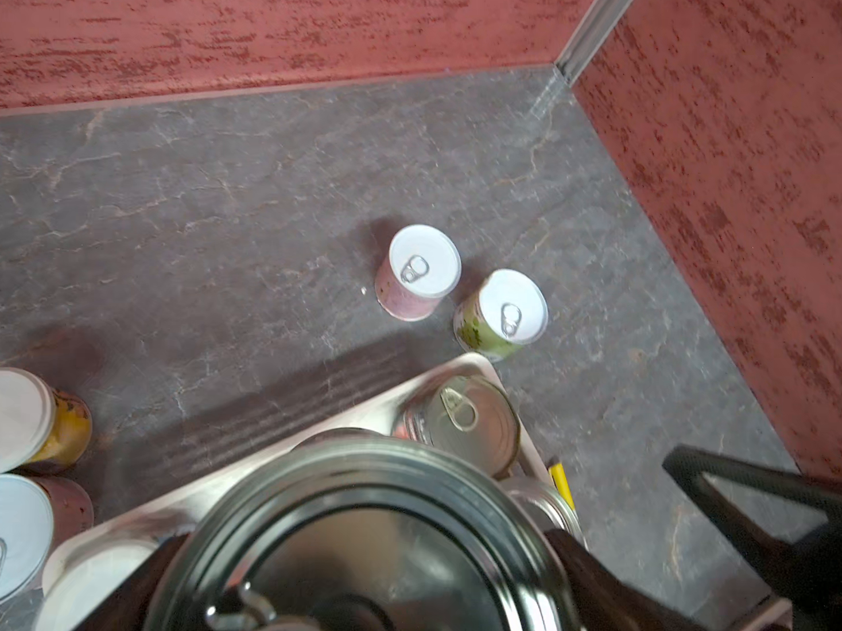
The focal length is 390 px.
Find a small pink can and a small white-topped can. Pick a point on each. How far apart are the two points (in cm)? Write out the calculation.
Small pink can: pixel (421, 267), depth ≈ 38.5 cm
Small white-topped can: pixel (501, 319), depth ≈ 38.4 cm
Gap in the image plane ≈ 9.3 cm
Depth gap = 38.5 - 38.4 = 0.1 cm
Total distance = √(gap in the image plane² + depth gap²) = √(9.3² + 0.1²) = 9.3 cm
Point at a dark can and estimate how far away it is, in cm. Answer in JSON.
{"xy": [459, 417], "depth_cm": 28.9}
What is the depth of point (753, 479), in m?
0.181
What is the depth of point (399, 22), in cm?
51.4
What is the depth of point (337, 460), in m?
0.075
